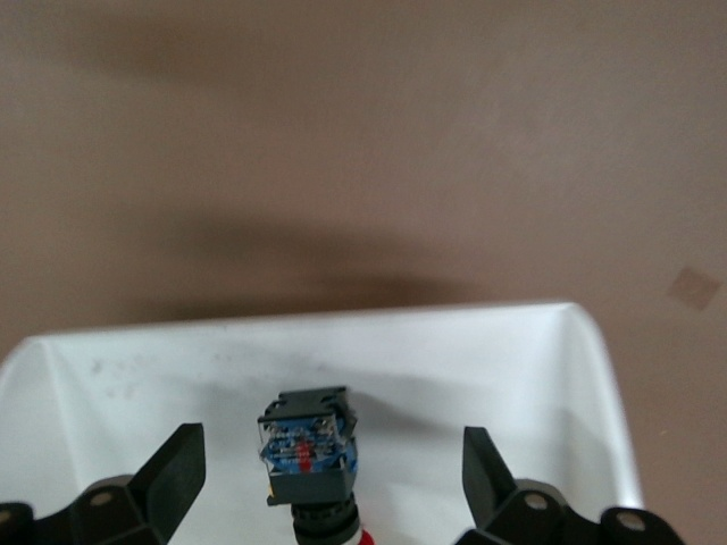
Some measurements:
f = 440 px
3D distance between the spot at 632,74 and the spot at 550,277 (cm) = 14.6
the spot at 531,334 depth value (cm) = 20.5
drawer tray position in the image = 511,376
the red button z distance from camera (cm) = 19.2
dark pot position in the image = not found
